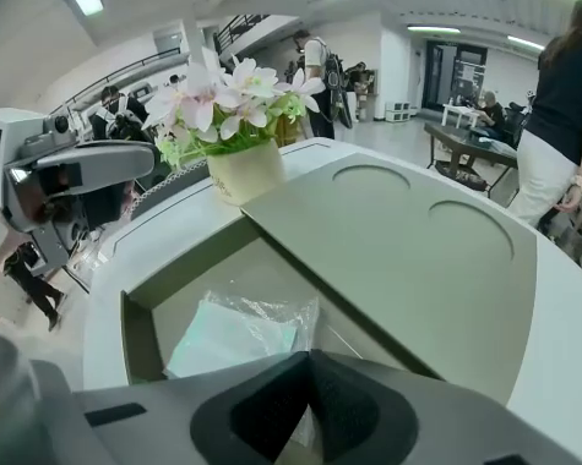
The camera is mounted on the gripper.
From the package at x=237, y=328 to the spot at x=270, y=126 it is 23.2 centimeters.
Comparing the spot at x=435, y=203 with the spot at x=262, y=131, the object at greater depth is the spot at x=262, y=131.
In the real scene, the spot at x=262, y=131 and the spot at x=452, y=348 are separated by 27.5 centimeters, point to point.
Measured point to point, the spot at x=435, y=203 and the spot at x=401, y=110 are 556.7 centimeters apart.
The camera is separated from the package at x=237, y=328 by 13.1 centimeters.
The estimated depth of the spot at x=331, y=304 from the camera is 13.4 centimeters.
The spot at x=289, y=329 lies at roughly 12.6 centimeters from the camera.
